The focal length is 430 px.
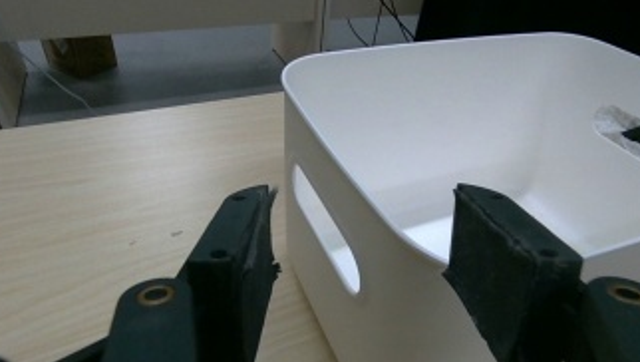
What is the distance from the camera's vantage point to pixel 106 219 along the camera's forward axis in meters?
0.347

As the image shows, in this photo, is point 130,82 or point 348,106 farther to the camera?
point 130,82

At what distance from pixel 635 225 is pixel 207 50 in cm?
220.0

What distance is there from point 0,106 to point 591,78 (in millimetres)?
1746

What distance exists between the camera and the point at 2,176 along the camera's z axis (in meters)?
0.381

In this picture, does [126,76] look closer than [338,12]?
No

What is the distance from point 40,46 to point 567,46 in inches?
87.15

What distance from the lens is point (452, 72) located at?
1.053ft

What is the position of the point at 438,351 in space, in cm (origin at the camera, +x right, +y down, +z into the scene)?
(5.0, 7.2, 18.0)

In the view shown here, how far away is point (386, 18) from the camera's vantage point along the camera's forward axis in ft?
6.487

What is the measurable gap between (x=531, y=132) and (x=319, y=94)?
0.207m

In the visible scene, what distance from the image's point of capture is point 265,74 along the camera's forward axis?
2.070m

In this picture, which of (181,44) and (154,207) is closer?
(154,207)

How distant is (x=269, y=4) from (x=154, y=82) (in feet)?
2.185

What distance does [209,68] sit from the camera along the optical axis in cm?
207.4

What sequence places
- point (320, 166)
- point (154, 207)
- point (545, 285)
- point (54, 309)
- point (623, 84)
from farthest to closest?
point (154, 207) → point (623, 84) → point (54, 309) → point (320, 166) → point (545, 285)

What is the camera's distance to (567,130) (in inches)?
13.85

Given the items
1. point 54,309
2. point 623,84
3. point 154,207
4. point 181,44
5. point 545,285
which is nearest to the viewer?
point 545,285

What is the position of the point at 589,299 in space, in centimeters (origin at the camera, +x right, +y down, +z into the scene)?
(4.1, 1.8, 6.4)

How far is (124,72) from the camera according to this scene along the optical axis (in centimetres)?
198.0

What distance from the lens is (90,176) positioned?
388mm

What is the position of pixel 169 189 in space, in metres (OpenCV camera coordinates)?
(-0.132, 0.008, 0.381)

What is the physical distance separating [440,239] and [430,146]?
77 millimetres
